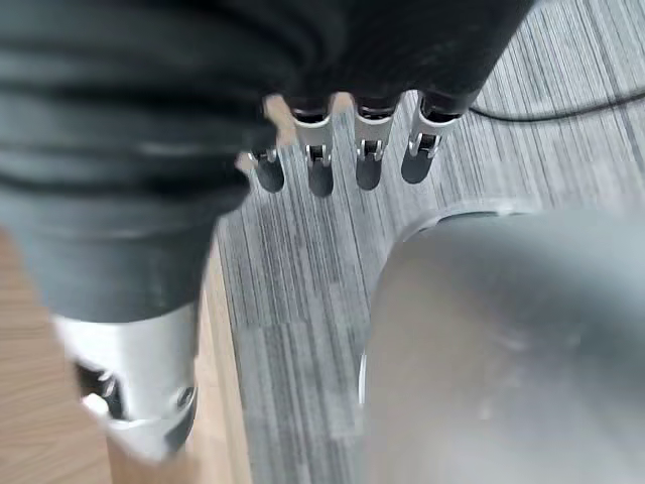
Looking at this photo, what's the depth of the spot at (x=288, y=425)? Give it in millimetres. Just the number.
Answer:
674
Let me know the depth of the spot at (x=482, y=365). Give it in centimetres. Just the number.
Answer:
14.7
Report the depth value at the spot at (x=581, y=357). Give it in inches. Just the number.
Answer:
5.3
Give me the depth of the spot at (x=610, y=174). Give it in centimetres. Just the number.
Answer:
52.7
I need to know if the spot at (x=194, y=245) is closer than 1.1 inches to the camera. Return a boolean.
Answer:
false
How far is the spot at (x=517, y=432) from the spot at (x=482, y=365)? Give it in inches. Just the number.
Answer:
1.1
